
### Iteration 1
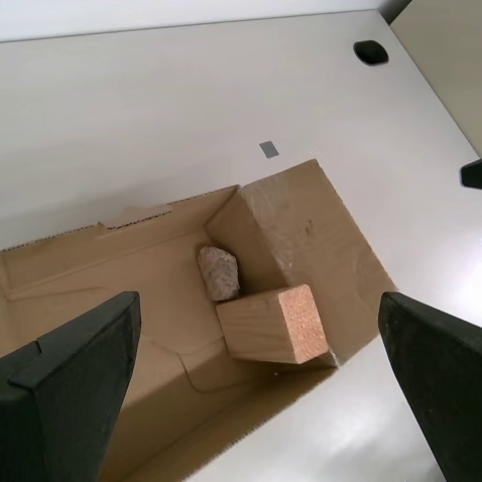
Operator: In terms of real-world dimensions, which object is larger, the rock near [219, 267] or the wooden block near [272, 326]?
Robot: The wooden block.

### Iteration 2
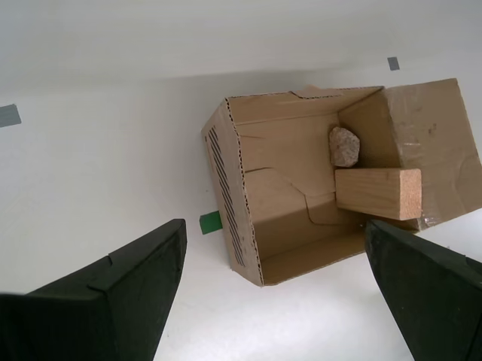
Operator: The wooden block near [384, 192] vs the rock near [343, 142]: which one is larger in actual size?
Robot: The wooden block.
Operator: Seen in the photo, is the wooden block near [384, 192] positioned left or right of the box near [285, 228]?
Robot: Right.
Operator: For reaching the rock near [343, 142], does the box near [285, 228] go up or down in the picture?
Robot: Up.
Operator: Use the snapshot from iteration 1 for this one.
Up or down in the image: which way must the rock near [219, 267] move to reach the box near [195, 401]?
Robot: Down.
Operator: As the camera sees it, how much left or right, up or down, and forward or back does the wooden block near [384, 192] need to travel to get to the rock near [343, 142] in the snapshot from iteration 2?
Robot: 2.6 cm left, then 7.3 cm up, then 7.8 cm forward.
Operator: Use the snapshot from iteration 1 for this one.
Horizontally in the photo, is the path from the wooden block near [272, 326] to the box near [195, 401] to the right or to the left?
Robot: Left.
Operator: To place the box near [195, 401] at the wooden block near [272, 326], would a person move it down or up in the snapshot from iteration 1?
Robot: Up.
